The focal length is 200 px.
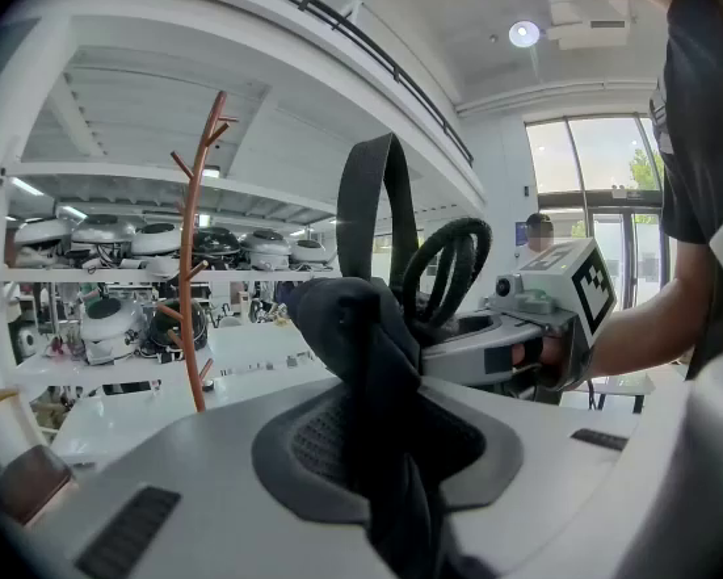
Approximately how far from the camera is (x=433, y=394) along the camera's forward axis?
0.084 m

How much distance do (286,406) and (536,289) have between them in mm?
207

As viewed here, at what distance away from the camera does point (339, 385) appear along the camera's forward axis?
9.8cm

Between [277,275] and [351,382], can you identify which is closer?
[351,382]

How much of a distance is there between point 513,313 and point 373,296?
14.0 cm

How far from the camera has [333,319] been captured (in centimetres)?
9.7

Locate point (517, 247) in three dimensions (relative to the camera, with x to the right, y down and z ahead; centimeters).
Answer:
(299.8, -80.3, 308.6)

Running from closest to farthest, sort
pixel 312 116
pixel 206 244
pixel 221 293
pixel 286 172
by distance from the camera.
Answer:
1. pixel 206 244
2. pixel 312 116
3. pixel 286 172
4. pixel 221 293

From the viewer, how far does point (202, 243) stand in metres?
0.884

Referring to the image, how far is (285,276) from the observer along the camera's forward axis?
107.6cm

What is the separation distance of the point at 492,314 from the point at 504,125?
509.5 cm

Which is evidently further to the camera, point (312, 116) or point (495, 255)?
point (495, 255)

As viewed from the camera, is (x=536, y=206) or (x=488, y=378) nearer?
(x=488, y=378)

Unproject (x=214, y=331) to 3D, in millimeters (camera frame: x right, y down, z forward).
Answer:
(-1077, 310, 1297)

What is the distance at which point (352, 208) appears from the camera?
110mm

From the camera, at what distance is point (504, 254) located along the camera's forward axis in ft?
10.772

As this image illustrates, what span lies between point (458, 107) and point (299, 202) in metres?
4.555

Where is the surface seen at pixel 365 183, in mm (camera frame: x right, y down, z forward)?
(1, -63, 109)

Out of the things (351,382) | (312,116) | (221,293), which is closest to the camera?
(351,382)

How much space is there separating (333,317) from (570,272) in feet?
0.597

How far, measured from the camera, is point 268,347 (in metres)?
1.198

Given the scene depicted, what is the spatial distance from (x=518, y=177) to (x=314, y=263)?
13.742ft

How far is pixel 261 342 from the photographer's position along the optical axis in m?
1.269
